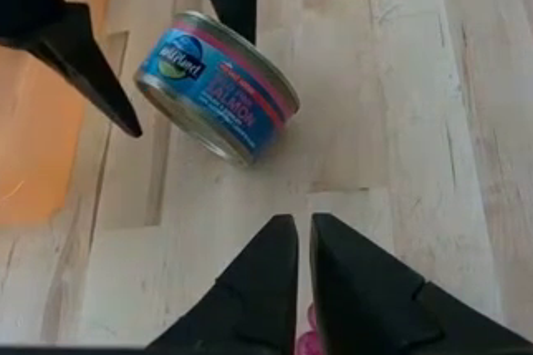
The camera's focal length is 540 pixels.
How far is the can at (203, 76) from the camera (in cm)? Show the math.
Real size: about 7.7 cm
Edges: (158, 41), (277, 133)
Apparent size = sqrt((277 - 158)^2 + (133 - 41)^2) = 150 px
Distance from the camera = focal length * real size / apparent size = 540 * 7.7 / 150 = 27.7 cm
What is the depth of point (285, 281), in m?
0.075
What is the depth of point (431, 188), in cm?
28.1
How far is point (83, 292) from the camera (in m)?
0.306
